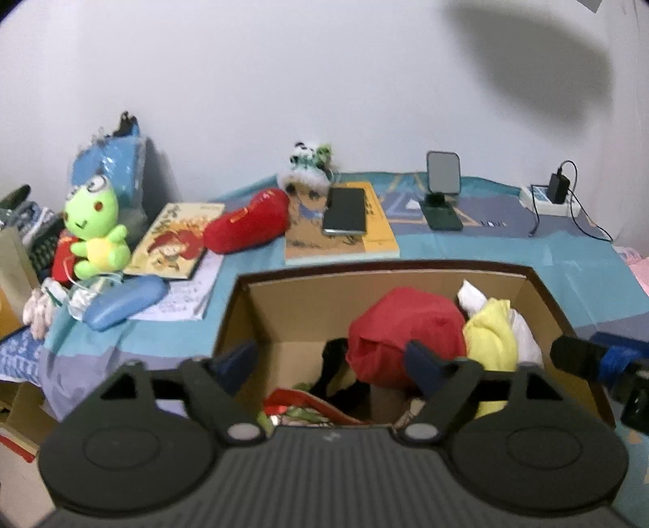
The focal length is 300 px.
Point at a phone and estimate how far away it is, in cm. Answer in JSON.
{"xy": [343, 219], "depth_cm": 50.7}
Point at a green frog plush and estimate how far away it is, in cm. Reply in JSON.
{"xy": [91, 209], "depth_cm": 37.5}
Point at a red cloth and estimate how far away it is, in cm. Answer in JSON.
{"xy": [406, 314], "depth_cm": 24.1}
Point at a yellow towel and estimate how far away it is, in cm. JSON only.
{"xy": [487, 332], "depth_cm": 23.1}
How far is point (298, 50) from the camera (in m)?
0.442
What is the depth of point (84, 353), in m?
0.315
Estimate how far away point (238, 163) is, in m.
0.593
